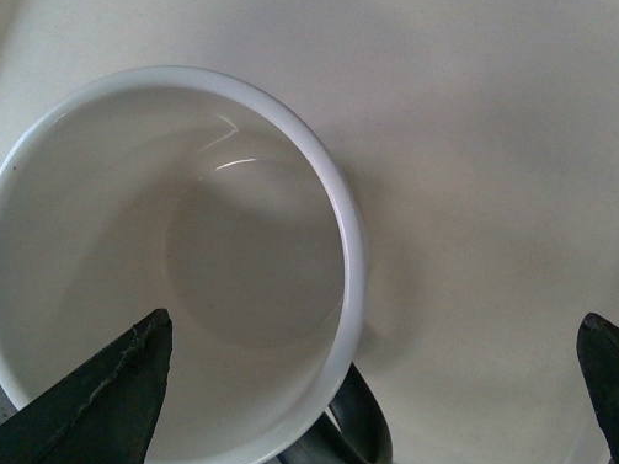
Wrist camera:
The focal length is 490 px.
Query: Which of these is closer to the viewer: the spot at pixel (x=33, y=218) or the spot at pixel (x=535, y=108)?
Result: spot at pixel (x=33, y=218)
Query: Which of these is closer to the viewer: the spot at pixel (x=281, y=233) or the spot at pixel (x=81, y=374)?
Result: spot at pixel (x=81, y=374)
Query: Which of these is closer to the viewer: the spot at pixel (x=203, y=230) or the spot at pixel (x=134, y=83)?
Result: spot at pixel (x=134, y=83)
Query: is the spot at pixel (x=275, y=336) closer than 0.1 m to the camera
Result: no
Query: So how far is the spot at pixel (x=81, y=374) from the spot at pixel (x=275, y=336)? Give it in m. Just the number.
Result: 0.119
Query: What's the distance between the spot at pixel (x=33, y=218) and the spot at pixel (x=535, y=108)? Give it in m. Just the number.
Result: 0.171
